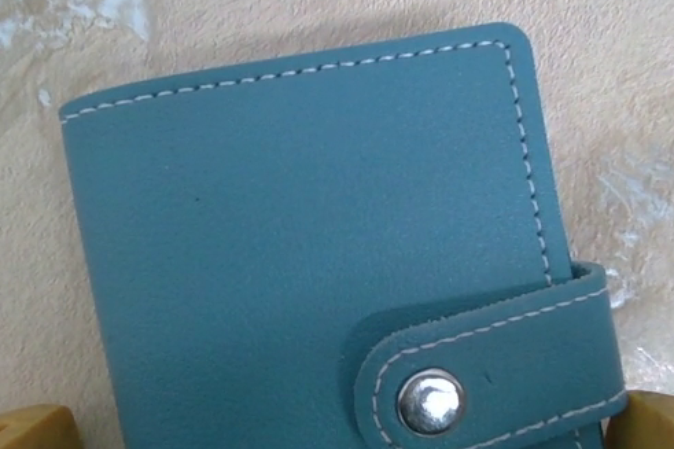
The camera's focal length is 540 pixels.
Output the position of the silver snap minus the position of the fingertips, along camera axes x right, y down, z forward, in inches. (0.5, -0.4, -0.9)
